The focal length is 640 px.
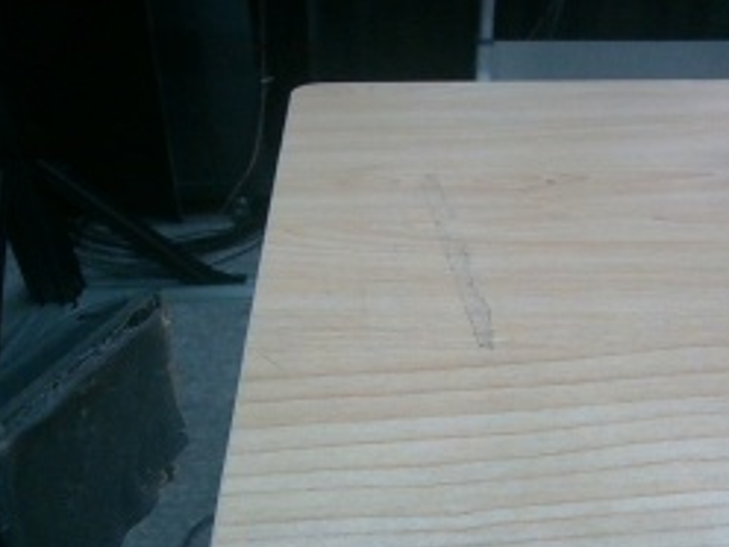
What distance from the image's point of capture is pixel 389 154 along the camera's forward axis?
36.0 centimetres

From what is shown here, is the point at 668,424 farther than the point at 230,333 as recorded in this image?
No

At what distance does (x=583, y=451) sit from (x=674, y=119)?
0.982 feet

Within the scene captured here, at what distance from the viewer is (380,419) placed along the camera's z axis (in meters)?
0.196

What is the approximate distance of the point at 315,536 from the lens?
16.1 cm

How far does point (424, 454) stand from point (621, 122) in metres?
0.297

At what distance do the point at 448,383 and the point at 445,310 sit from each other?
4.0 cm

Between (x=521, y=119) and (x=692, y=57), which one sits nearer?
(x=521, y=119)

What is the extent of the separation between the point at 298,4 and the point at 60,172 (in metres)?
0.557

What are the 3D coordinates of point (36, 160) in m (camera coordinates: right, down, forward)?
(-0.543, -0.188, 1.101)

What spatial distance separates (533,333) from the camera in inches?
9.02

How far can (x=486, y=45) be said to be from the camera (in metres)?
1.141

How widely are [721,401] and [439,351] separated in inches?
3.69

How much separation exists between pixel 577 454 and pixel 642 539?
0.100 feet

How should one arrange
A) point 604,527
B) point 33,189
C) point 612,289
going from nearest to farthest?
point 604,527 → point 612,289 → point 33,189

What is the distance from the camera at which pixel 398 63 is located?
4.389 ft

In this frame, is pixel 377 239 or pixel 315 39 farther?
pixel 315 39

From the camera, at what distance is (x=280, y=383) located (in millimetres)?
211

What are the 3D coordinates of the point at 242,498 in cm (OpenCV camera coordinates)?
(-3.3, 6.1, 17.2)

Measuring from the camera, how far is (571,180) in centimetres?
33.1

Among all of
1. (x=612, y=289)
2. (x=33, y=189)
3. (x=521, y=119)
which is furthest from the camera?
(x=33, y=189)

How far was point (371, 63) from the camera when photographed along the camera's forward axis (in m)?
1.343

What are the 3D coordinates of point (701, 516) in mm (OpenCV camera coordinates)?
(90, 65, 161)
